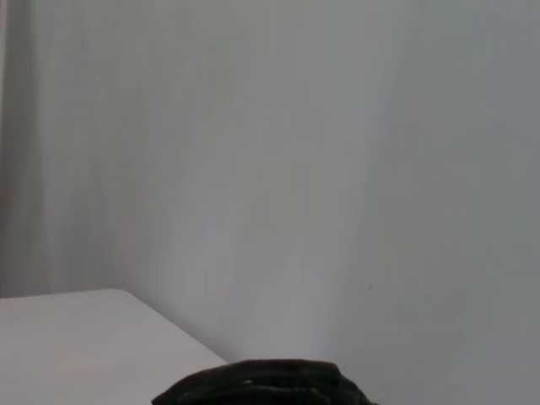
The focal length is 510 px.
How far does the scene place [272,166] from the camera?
574mm

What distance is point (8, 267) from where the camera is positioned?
52.71 inches

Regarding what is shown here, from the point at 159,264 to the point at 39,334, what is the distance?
19.4cm

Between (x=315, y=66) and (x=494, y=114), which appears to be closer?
(x=494, y=114)

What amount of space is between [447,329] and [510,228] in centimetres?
9.7

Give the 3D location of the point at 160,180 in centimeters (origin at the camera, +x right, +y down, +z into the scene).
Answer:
(-17.1, -3.4, 76.1)

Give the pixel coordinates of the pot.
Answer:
(262, 384)

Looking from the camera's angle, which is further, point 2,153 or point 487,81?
point 2,153

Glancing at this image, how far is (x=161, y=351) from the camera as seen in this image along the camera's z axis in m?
0.62

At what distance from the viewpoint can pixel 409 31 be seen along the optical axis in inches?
17.49

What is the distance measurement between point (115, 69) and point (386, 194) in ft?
1.91

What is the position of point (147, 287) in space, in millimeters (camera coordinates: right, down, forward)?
(-199, 129, 793)

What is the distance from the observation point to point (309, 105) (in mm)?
533

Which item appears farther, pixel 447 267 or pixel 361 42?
pixel 361 42

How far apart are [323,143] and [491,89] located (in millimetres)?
173

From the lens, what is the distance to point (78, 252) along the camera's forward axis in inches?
39.37

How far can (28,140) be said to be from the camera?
120.9 cm

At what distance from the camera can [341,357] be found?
19.67 inches
